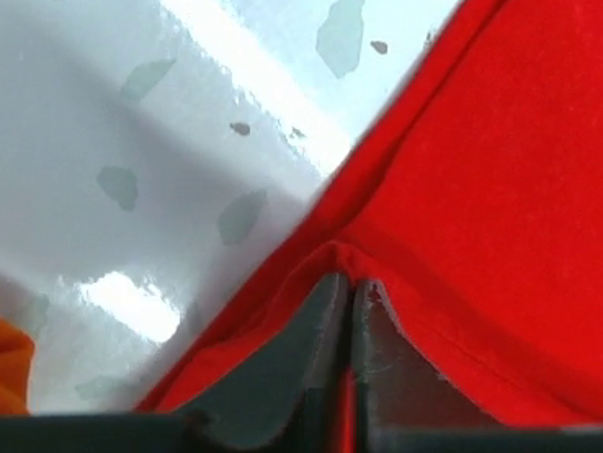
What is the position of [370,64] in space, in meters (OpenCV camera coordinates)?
(0.018, -0.043, 0.165)

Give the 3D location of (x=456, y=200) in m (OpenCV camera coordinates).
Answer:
(0.047, -0.008, 0.189)

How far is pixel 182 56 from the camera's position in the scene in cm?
14.9

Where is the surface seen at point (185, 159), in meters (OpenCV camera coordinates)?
(-0.028, -0.016, 0.158)

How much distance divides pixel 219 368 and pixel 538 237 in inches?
4.32

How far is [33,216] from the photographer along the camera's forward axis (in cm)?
15.2

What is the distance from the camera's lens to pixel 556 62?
0.597 feet

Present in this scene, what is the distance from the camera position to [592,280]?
223 millimetres

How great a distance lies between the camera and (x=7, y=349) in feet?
0.478

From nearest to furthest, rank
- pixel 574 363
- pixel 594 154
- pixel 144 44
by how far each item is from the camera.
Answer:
pixel 144 44
pixel 594 154
pixel 574 363

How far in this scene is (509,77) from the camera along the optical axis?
0.179 metres

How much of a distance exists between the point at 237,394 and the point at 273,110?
9.2cm

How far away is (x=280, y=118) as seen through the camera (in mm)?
162

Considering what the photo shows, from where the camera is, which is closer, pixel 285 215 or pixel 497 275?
pixel 285 215

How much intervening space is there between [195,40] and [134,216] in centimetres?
4.5

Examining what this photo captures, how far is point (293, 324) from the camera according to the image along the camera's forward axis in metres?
0.112

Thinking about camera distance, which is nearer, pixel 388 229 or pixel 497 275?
pixel 388 229

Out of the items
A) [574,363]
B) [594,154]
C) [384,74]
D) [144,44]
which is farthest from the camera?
[574,363]

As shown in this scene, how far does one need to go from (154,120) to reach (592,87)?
0.133 meters

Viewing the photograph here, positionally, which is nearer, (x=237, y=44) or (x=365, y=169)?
(x=237, y=44)

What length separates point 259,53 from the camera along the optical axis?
15.4 centimetres

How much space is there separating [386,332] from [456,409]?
0.031 m

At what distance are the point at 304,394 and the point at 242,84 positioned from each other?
0.304 feet
